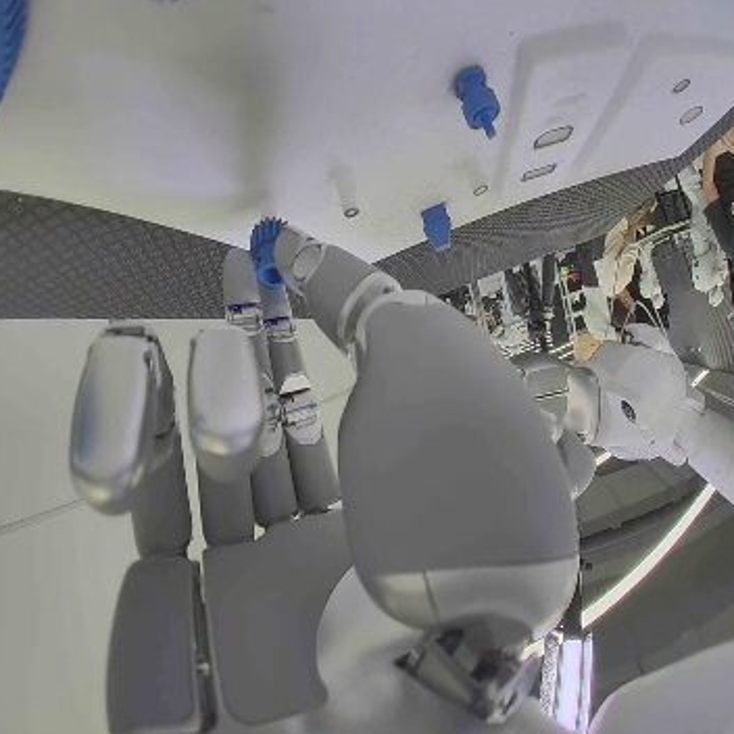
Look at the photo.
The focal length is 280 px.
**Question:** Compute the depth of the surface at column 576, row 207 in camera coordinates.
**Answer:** The range from the camera to the surface at column 576, row 207 is 0.265 meters.

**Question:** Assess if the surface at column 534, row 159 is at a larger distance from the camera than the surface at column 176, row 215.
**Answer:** Yes

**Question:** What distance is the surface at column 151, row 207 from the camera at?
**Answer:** The surface at column 151, row 207 has a depth from the camera of 0.095 meters.

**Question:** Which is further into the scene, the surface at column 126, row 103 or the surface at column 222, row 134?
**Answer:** In terms of distance to the camera, between the surface at column 126, row 103 and the surface at column 222, row 134 the larger belongs to the surface at column 222, row 134.

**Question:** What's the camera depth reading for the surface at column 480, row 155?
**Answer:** From the lens, the surface at column 480, row 155 is about 0.134 meters away.

